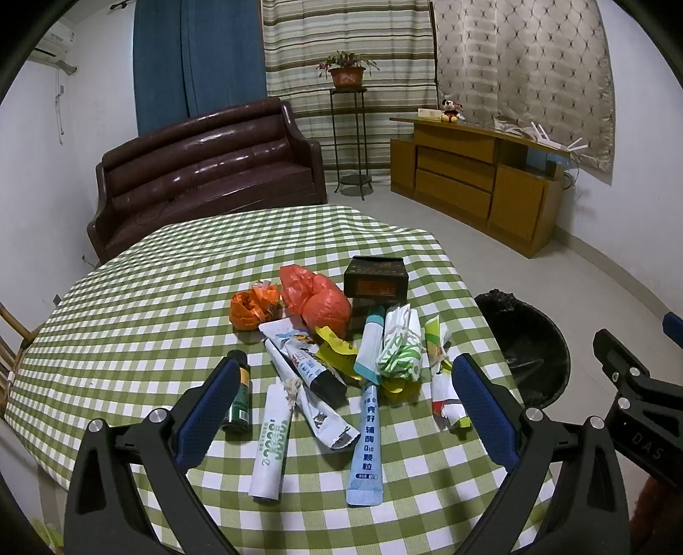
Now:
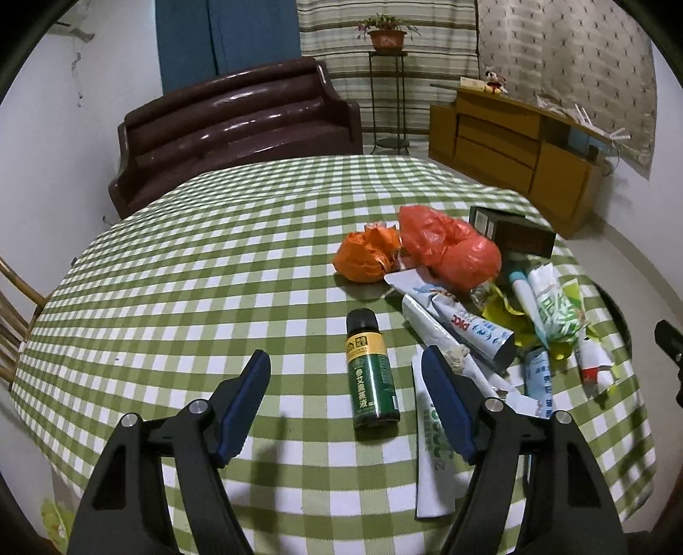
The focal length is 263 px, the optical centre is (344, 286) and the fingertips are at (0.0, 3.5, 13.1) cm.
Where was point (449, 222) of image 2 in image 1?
[309, 278]
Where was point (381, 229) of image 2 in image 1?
[254, 289]
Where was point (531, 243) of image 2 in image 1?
[384, 289]
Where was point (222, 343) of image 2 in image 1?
[157, 373]
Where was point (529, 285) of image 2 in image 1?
[382, 326]
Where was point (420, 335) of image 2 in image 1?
[277, 370]
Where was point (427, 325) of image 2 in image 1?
[278, 363]
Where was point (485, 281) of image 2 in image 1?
[329, 327]
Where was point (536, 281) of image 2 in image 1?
[388, 322]
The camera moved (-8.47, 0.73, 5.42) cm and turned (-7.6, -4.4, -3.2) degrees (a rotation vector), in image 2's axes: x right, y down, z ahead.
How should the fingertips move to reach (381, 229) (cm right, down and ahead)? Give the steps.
In image 1: (254, 289)
Lens distortion: small
Corrected for the turn = (254, 289) rotated by (7.6, 4.4, 3.2) degrees = (276, 250)
Shift in x = 276 - 381 = -105 px
Pixels from centre = 276 - 344 = -68 px
Depth = (focal length × move right - pixels from centre × move ahead) / shift = (263 × (-8.47) - (-68) × 5.42) / (-105) = (-2227.61 - (-368.56)) / (-105) = -1859.05 / (-105) = 17.7 cm
Right of the camera ≈ 2.5 cm
Down from the camera ≈ -4.0 cm
Offset = (right, down, depth) - fingertips = (2.5, -4.0, 17.7) - (0.0, 3.5, 13.1) = (2.5, -7.5, 4.6) cm
Between the fingers? no
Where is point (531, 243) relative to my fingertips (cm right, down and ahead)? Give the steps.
In image 1: (384, 289)
Lens distortion: too large to triangulate
Depth ≈ 14.7 cm
Right of the camera ≈ 12.9 cm
Down from the camera ≈ -3.0 cm
Offset = (right, down, depth) - fingertips = (12.9, -3.0, 14.7) - (0.0, 3.5, 13.1) = (12.9, -6.5, 1.6) cm
Between the fingers? no
